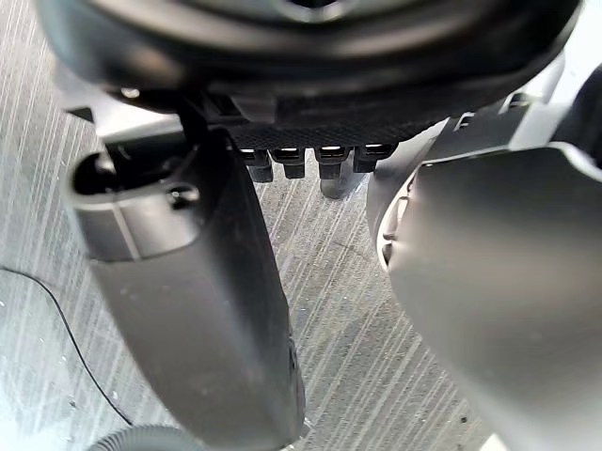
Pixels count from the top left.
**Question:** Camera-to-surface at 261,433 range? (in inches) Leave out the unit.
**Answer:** 2.6

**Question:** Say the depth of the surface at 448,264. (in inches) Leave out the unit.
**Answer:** 4.4

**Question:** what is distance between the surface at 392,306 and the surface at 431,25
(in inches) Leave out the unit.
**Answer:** 24.0

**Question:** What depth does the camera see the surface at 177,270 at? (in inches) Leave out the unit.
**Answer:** 1.7

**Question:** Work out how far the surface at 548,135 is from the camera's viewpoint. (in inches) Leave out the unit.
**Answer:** 3.9

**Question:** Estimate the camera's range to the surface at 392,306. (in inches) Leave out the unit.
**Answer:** 23.4

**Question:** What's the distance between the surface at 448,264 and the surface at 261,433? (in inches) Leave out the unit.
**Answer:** 3.4

